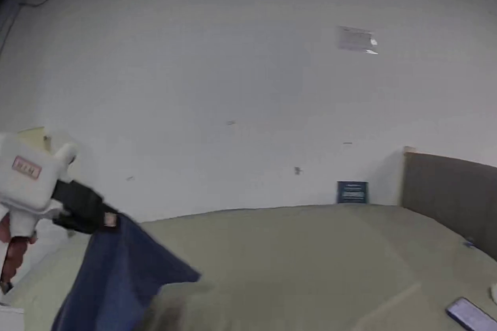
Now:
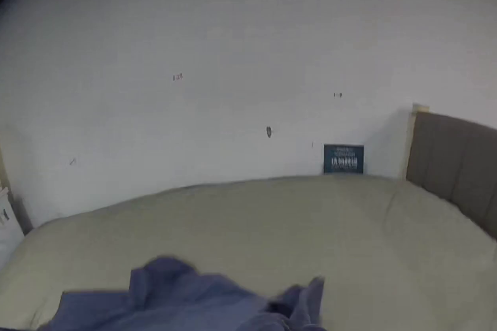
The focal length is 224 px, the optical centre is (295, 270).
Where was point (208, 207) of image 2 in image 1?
[257, 221]
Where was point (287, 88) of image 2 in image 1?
[310, 137]
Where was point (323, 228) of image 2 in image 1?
[342, 232]
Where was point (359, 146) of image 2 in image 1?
[364, 182]
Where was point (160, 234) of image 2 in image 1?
[225, 234]
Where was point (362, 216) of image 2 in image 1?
[367, 226]
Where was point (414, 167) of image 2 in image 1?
[406, 195]
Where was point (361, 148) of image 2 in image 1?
[366, 183]
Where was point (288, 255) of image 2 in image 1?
[322, 244]
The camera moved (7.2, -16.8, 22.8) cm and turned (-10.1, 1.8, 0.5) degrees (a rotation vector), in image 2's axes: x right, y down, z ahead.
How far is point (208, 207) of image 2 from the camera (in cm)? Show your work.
In image 1: (257, 221)
Lens distortion: too large to triangulate
Depth by eye ≈ 62.9 cm
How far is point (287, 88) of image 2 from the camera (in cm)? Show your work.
In image 1: (310, 137)
Lens distortion: too large to triangulate
Depth by eye ≈ 65.4 cm
